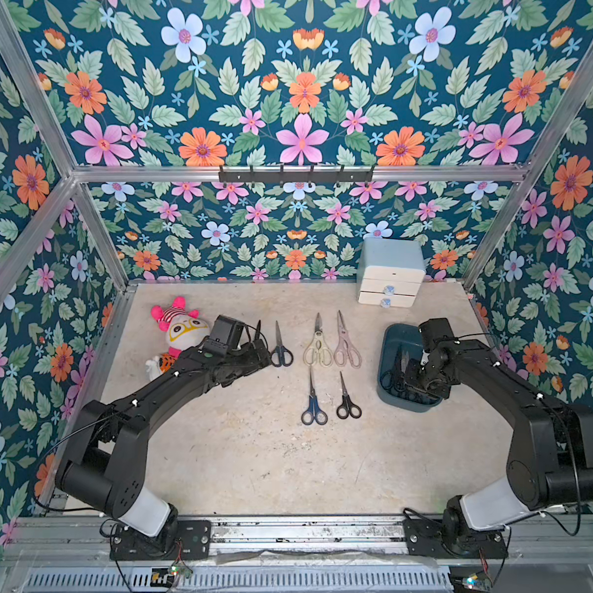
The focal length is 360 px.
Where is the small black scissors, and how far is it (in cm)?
(347, 408), 93.8 cm
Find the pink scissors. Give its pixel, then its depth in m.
(346, 353), 1.052 m
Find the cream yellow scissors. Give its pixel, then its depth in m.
(318, 351), 1.041 m
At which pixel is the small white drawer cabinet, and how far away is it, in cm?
(389, 271), 106.0 cm
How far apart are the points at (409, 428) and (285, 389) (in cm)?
32.9
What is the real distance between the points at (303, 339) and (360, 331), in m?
0.176
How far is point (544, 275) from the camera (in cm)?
92.3
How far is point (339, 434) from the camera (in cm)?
90.2
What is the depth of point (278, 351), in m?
1.053
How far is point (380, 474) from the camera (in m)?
0.842
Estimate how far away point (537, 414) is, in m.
0.466
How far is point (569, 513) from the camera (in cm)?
83.9
